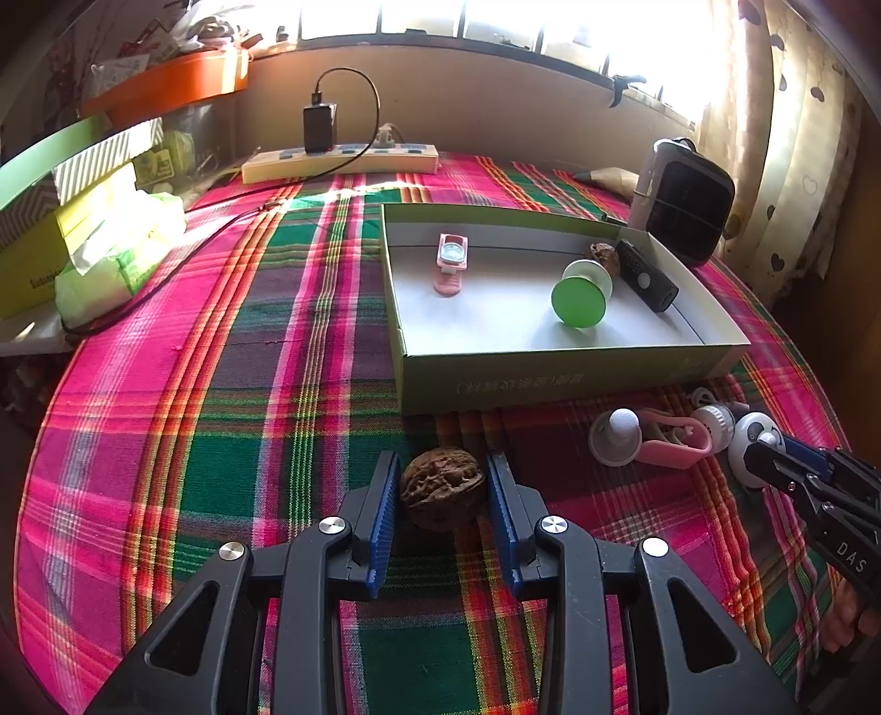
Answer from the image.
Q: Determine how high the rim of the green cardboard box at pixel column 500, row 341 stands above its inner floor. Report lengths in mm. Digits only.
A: 36
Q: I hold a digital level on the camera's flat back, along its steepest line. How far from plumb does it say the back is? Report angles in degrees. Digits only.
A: 47
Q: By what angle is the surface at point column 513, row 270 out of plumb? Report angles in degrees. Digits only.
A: 89
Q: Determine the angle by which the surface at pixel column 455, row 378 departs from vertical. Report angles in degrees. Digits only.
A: 1
